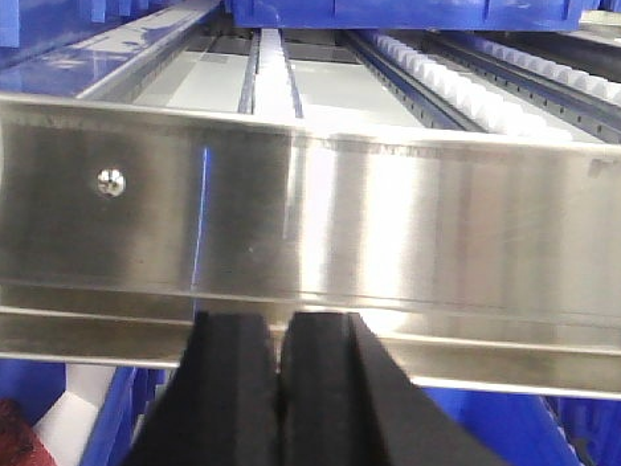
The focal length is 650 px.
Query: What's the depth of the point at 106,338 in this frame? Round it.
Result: Estimated at 23 cm.
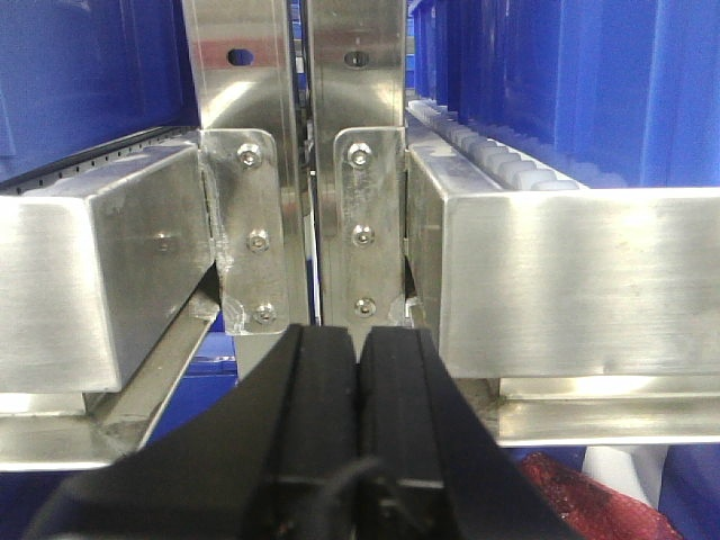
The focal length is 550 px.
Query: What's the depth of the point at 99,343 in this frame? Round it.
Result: Estimated at 19 cm.
